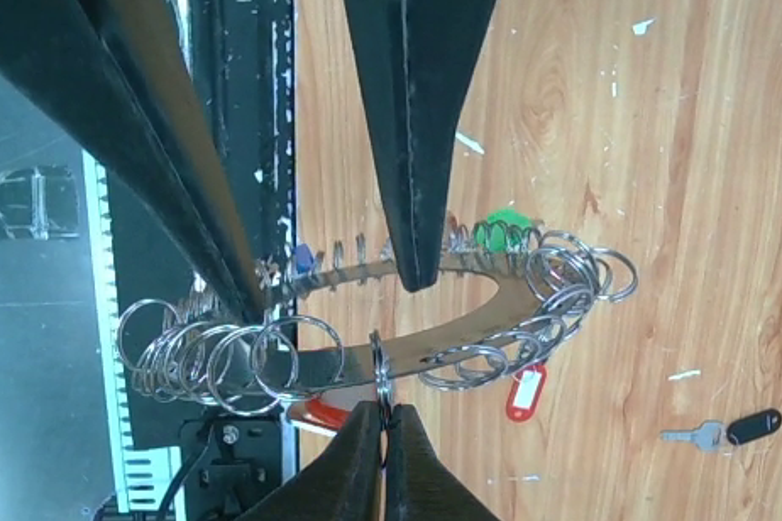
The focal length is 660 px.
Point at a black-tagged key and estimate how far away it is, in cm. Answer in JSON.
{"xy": [760, 423], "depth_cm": 52.4}
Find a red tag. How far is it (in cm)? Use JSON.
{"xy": [527, 388], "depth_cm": 49.1}
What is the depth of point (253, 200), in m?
0.43
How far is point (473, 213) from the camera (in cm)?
45.2
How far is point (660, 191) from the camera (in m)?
0.46
